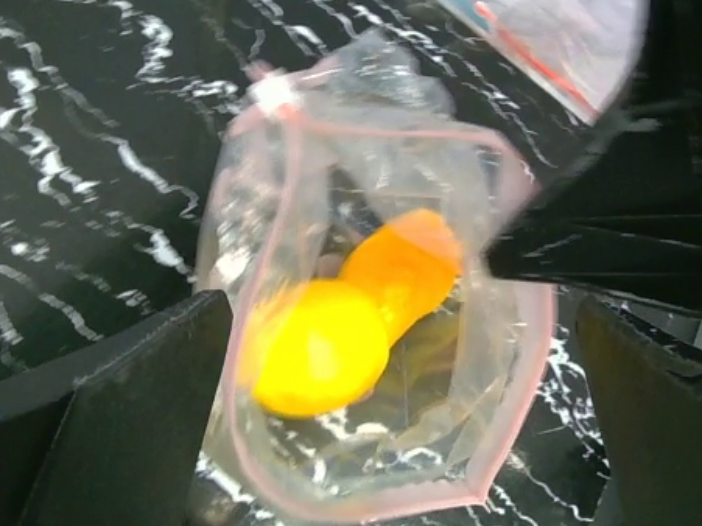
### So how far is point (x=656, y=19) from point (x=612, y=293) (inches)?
3.6 inches

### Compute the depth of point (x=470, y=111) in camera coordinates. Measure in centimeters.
55.9 centimeters

